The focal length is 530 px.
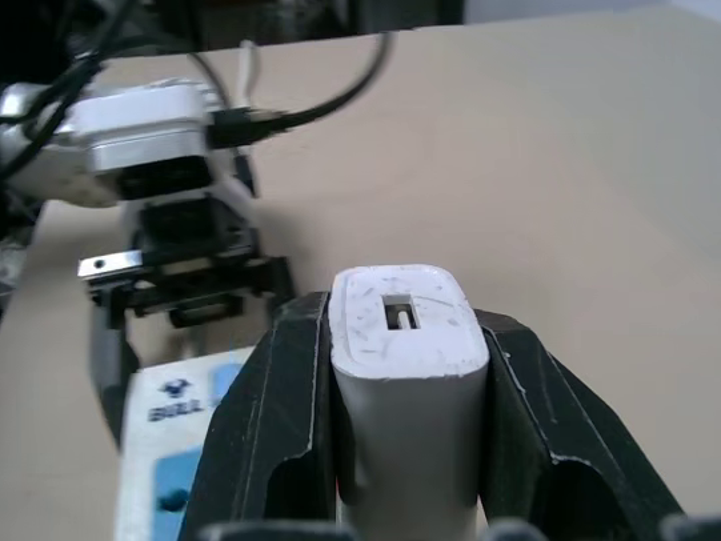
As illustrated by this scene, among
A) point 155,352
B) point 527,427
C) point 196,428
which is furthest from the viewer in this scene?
point 155,352

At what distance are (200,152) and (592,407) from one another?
17.3cm

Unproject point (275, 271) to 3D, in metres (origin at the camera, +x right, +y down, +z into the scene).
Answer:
(-0.040, 0.000, 0.247)

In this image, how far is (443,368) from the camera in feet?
0.225

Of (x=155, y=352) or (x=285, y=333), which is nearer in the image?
(x=285, y=333)

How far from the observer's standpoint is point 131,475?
168 mm

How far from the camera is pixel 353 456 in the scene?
7.4 centimetres

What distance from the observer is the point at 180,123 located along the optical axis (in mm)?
193

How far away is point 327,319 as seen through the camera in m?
0.081

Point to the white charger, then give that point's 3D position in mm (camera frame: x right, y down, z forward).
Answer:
(409, 348), at (7, 11, 72)

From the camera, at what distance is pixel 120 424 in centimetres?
19.5

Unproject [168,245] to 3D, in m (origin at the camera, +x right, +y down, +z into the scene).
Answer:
(-0.085, -0.011, 0.231)

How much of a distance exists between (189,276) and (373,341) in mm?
189

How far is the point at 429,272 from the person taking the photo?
0.288ft

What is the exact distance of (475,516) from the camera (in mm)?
82

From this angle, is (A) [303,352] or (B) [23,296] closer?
(A) [303,352]

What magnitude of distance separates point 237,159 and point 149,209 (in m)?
0.068

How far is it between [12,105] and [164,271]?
0.124 metres
